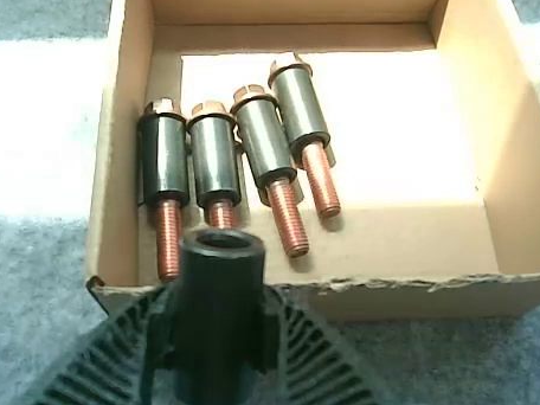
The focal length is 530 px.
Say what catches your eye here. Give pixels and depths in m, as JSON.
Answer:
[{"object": "black sleeve", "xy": [218, 317], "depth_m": 0.109}, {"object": "cardboard box", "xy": [124, 91], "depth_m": 0.193}]

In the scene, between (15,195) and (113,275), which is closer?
(113,275)

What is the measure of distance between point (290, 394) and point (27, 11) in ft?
0.811

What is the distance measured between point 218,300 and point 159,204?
3.98 inches

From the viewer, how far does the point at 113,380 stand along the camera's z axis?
0.091m

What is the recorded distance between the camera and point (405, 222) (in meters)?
0.217

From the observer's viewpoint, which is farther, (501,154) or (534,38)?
(534,38)

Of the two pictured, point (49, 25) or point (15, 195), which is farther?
point (49, 25)

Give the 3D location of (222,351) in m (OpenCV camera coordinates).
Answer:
(-0.010, 0.031, 0.111)

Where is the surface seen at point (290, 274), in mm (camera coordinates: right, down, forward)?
(8, 27, 203)

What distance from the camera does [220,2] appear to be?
0.824ft

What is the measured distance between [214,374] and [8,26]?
0.221 m

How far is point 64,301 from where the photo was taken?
19.1 centimetres

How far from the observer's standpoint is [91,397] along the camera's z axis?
0.088m

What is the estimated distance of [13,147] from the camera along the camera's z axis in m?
0.221

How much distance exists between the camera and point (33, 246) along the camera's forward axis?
200 millimetres

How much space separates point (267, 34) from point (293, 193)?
3.56 inches

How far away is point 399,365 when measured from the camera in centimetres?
19.0
